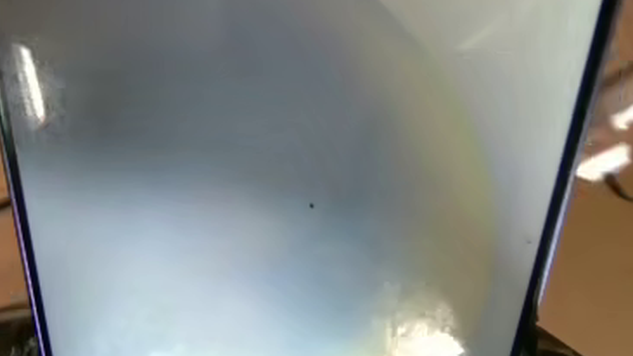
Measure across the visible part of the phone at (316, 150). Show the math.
True span: about 7.8 cm
Edge pixels: (4, 150), (580, 150)
Span in the image = 580 - 4 = 576 px
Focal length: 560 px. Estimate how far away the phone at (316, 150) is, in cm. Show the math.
Depth = focal length * true span / span in the image = 560 * 7.8 / 576 = 7.6 cm
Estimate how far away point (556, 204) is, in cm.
7.8
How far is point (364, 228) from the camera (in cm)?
7.9
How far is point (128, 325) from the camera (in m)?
0.086
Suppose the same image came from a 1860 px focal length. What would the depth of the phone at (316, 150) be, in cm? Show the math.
Depth = focal length * true span / span in the image = 1860 * 7.8 / 576 = 25.2 cm
